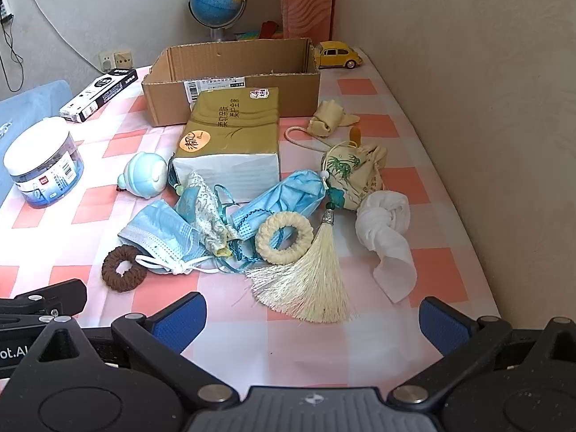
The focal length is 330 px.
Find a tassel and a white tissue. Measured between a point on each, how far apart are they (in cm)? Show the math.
Tassel: pixel (306, 290), depth ~ 25.3 cm
White tissue: pixel (383, 214), depth ~ 26.9 cm
Offset in the image plane ~ 8.6 cm
Depth offset = 26.9 - 25.3 = 1.6 cm
Distance = sqrt(offset in the image plane**2 + depth offset**2) = sqrt(8.6**2 + 1.6**2) = 8.7 cm
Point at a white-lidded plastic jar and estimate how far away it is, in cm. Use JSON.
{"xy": [45, 163], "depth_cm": 27.9}
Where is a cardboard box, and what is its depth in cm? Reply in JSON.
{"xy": [284, 65], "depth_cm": 48.3}
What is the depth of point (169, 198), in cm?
32.0
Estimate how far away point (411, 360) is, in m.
0.22
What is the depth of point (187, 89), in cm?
36.5
